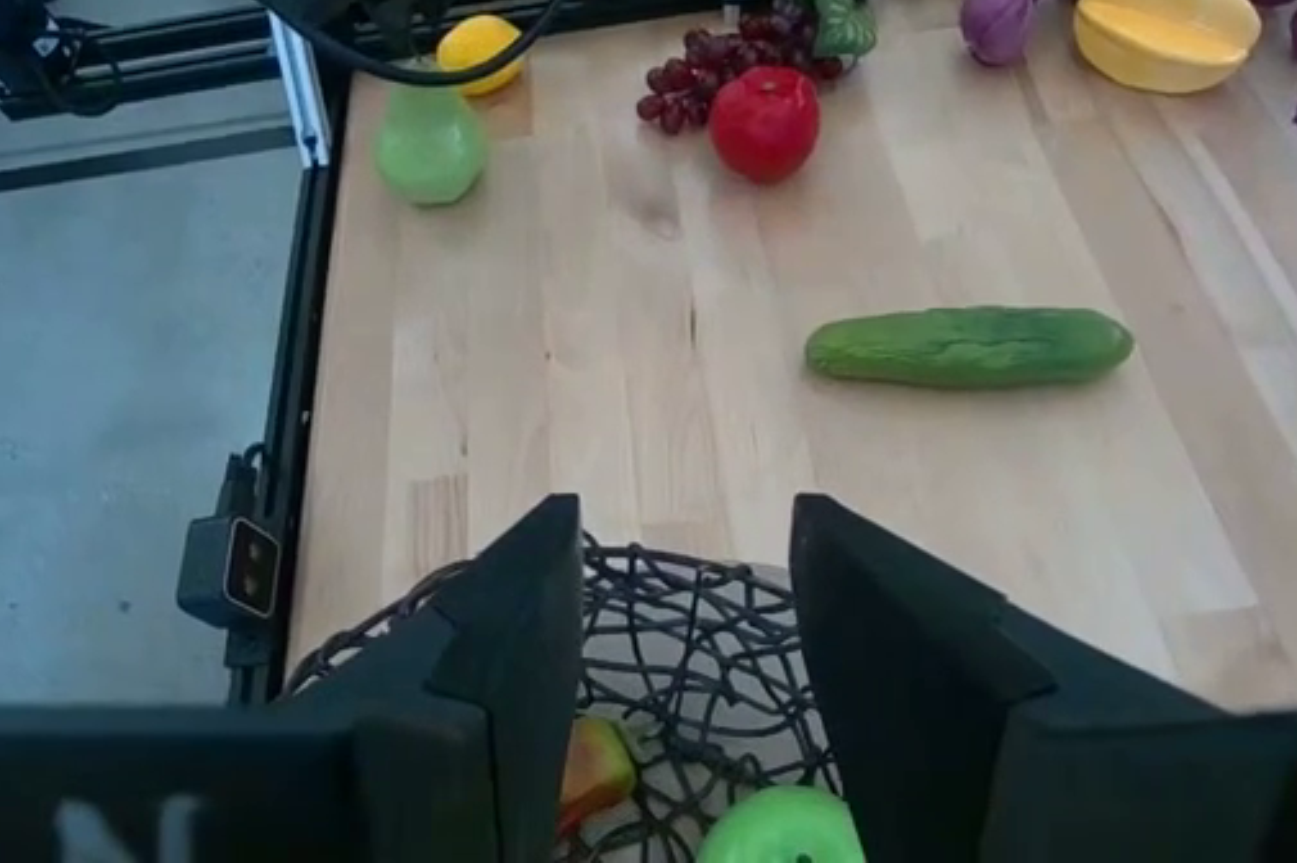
longest dimension the cucumber at (946, 348)
Reply in plain English.
around 165 mm

